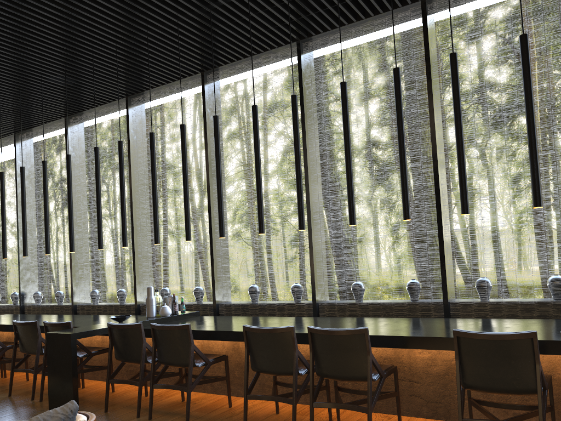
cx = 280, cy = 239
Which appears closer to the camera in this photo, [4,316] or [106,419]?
[106,419]

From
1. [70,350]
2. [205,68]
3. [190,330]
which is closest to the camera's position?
[190,330]

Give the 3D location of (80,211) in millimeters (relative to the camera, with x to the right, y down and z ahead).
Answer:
(-3317, -453, 8033)

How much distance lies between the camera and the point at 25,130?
8.71 metres

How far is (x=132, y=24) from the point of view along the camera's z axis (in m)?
5.20

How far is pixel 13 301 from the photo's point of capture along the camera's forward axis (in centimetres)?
900

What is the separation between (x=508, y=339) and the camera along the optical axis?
2.78 m

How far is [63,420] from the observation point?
87.0 inches

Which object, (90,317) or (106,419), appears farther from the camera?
(90,317)

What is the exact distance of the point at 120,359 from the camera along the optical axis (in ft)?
15.1

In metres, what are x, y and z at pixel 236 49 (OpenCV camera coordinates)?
(-0.53, -2.33, 5.94)

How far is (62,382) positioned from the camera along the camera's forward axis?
446 cm

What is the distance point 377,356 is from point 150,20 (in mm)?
4094

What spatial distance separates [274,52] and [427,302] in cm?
356

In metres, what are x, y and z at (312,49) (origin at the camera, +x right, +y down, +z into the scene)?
(0.38, -2.27, 5.81)

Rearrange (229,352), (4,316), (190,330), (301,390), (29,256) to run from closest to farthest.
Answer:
(301,390) → (190,330) → (229,352) → (4,316) → (29,256)

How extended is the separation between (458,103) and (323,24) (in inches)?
99.9

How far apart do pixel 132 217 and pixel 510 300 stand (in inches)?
206

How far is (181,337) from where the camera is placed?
414 cm

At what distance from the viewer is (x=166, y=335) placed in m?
4.21

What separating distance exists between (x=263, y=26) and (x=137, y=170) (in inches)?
119

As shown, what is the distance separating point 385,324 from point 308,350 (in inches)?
28.8

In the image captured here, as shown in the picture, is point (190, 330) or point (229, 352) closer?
point (190, 330)
